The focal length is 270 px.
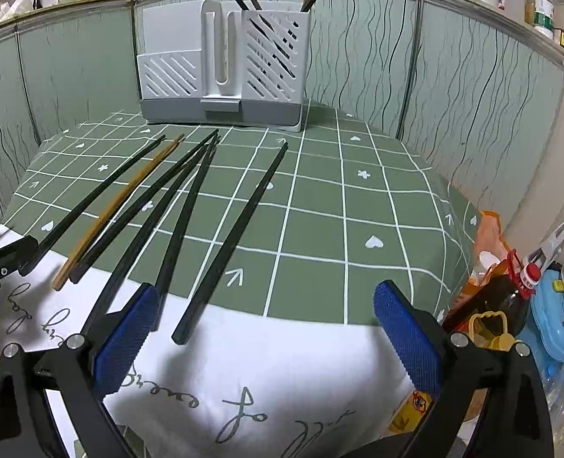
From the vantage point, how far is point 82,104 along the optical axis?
60.7cm

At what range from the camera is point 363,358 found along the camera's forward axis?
13.5 centimetres

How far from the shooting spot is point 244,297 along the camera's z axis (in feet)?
0.530

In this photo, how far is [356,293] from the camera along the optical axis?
0.166 metres

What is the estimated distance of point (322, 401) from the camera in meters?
0.116

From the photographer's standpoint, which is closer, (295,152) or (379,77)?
(295,152)

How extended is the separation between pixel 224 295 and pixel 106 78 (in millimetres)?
917

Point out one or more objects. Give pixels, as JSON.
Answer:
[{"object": "blue toy", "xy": [562, 317]}, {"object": "bottle", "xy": [502, 296]}]

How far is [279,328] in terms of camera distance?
0.146 metres

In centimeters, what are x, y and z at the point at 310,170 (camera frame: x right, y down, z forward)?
(3.0, -5.9, 26.9)

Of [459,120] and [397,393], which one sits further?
[459,120]

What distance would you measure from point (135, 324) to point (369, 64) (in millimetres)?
663

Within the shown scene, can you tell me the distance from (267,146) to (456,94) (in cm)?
50.2

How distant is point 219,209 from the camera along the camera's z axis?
0.708 feet

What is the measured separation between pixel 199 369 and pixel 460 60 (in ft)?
2.272

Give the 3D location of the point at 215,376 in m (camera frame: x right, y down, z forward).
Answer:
(-0.033, 0.076, 0.119)

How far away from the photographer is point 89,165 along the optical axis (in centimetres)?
25.9

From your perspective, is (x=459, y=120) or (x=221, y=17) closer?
(x=221, y=17)
